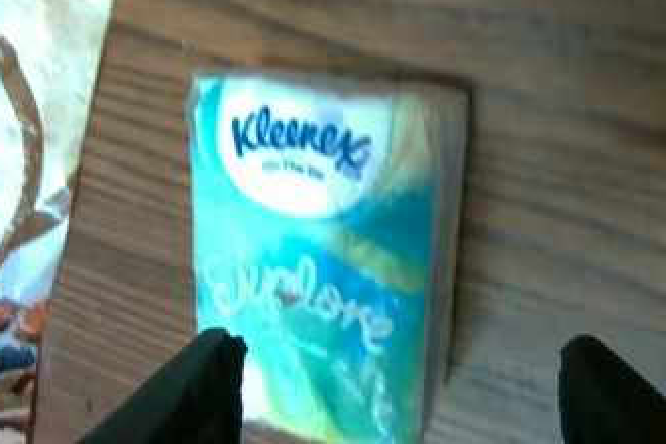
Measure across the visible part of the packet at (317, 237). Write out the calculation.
Real size ~ 7.4 cm
Endpoints: (302, 437), (330, 77)
Size in the image = sqrt((330 - 302)**2 + (437 - 77)**2) = 361 px
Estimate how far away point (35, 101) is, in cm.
16.7
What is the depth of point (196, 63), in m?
0.159
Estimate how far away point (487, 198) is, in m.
0.142
